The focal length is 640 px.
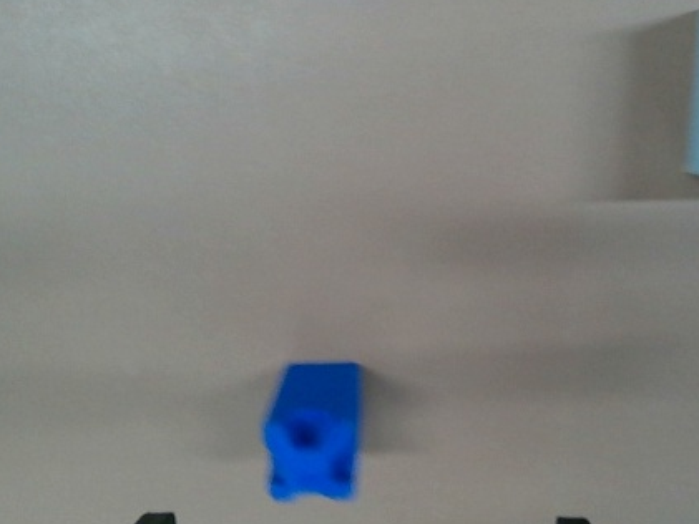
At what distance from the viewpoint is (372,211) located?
1.242 ft

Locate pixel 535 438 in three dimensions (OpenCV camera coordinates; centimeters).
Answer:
(12.2, 11.7, 40.6)

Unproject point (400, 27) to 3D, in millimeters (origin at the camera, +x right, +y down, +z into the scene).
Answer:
(29, -128, 354)

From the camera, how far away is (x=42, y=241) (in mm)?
396

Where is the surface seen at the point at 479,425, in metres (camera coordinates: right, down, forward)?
(0.085, 0.107, 0.406)

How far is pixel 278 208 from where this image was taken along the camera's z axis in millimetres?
382

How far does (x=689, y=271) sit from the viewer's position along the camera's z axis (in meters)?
0.37

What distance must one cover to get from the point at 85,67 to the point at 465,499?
0.35m

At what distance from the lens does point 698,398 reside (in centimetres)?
39.2

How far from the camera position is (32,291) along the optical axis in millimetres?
404

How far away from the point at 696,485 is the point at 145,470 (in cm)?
37.1

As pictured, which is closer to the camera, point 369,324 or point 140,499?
point 369,324

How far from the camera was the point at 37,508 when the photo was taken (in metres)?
0.44

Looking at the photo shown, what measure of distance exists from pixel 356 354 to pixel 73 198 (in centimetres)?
18.8

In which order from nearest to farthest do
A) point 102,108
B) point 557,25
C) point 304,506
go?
point 557,25 < point 102,108 < point 304,506

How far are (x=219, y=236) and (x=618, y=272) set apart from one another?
24.1 cm

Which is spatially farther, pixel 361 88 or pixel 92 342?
pixel 92 342

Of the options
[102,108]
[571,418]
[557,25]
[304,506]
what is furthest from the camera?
[304,506]

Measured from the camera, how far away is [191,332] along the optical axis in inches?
15.90

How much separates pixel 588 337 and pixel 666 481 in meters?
0.12

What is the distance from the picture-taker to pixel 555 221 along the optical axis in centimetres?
37.2

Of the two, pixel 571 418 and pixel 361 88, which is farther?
pixel 571 418

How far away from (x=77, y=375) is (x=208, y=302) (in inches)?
3.86
